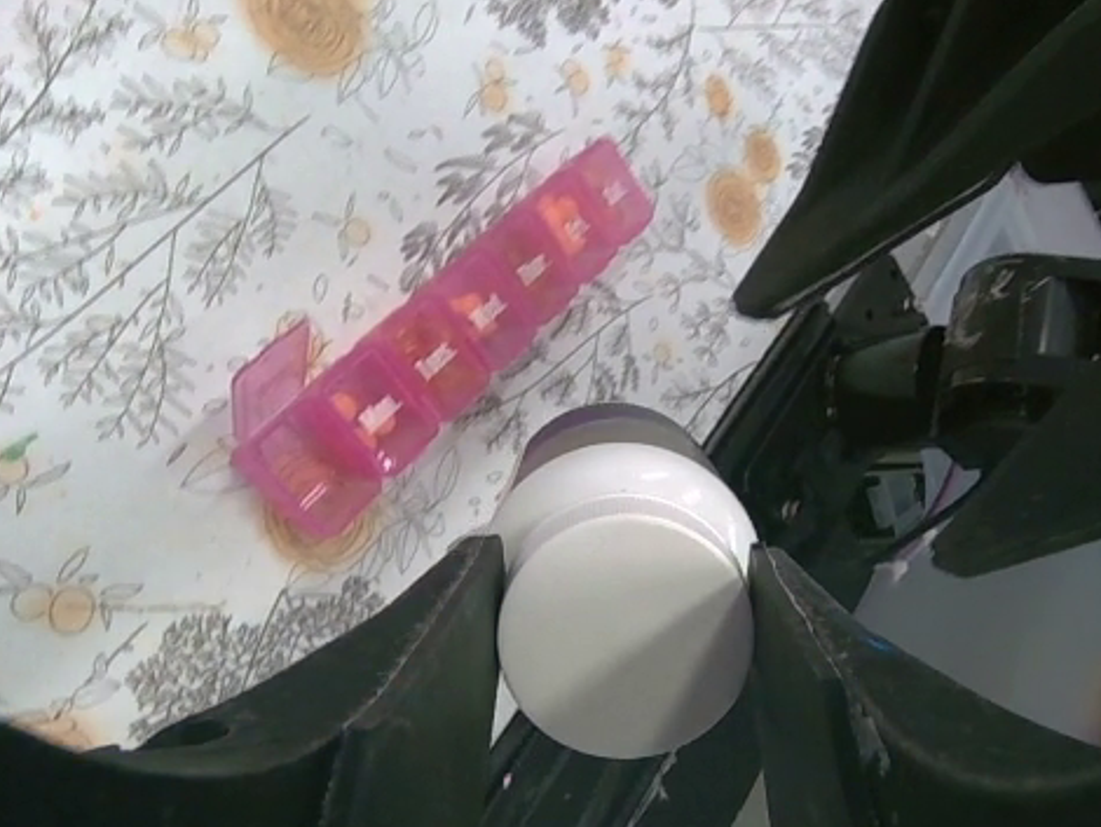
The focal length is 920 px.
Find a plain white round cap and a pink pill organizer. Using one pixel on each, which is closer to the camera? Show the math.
Plain white round cap: pixel (624, 622), depth ≈ 13.6 cm
Pink pill organizer: pixel (322, 443), depth ≈ 28.9 cm
Compare the depths: 13.6 < 28.9
Answer: plain white round cap
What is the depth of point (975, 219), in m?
0.621
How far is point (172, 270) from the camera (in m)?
0.279
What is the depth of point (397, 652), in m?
0.095
